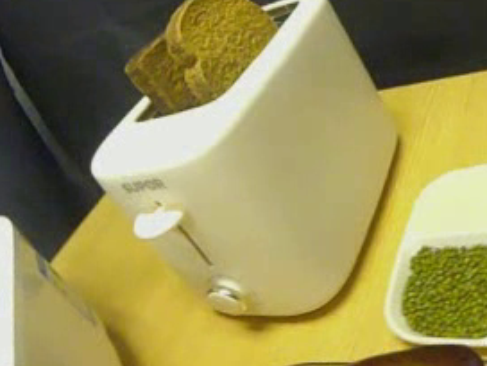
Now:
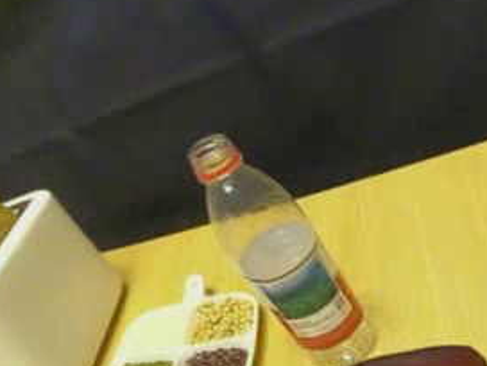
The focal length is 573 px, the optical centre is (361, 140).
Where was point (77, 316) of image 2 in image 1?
[345, 176]
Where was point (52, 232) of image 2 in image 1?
[325, 48]
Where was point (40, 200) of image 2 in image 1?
[311, 3]
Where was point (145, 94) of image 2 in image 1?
out of view
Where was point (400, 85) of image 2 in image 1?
out of view
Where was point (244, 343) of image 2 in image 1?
out of view
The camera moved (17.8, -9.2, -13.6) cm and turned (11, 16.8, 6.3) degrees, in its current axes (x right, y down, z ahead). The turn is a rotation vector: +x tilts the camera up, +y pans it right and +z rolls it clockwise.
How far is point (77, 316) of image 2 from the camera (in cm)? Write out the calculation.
In image 1: (345, 176)
Lens distortion: too large to triangulate
Depth ≈ 52.6 cm
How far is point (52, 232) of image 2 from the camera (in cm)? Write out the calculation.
In image 1: (325, 48)
Lens distortion: too large to triangulate
Depth ≈ 53.8 cm
